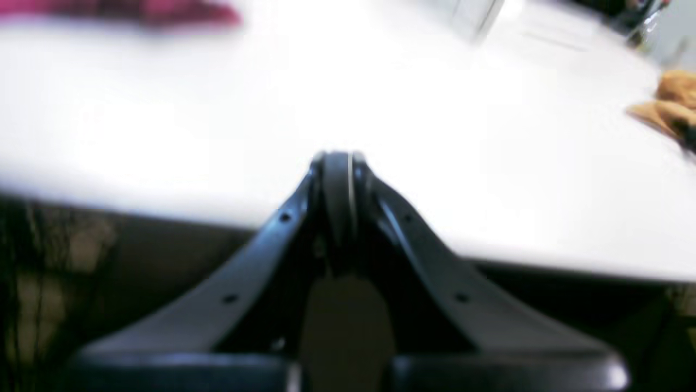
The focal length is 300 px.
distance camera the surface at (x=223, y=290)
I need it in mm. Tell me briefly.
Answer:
Measured from the camera, the surface at (x=223, y=290) is 60 mm away.
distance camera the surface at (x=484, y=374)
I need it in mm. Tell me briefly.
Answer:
Measured from the camera, the surface at (x=484, y=374) is 37 mm away.
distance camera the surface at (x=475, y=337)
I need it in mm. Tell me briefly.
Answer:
Measured from the camera, the surface at (x=475, y=337) is 48 mm away.
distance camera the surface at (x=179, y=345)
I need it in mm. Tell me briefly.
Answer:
Measured from the camera, the surface at (x=179, y=345) is 46 mm away.
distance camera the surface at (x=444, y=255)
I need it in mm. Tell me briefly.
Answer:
Measured from the camera, the surface at (x=444, y=255) is 70 mm away.
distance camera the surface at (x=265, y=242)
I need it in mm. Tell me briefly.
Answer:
Measured from the camera, the surface at (x=265, y=242) is 75 mm away.
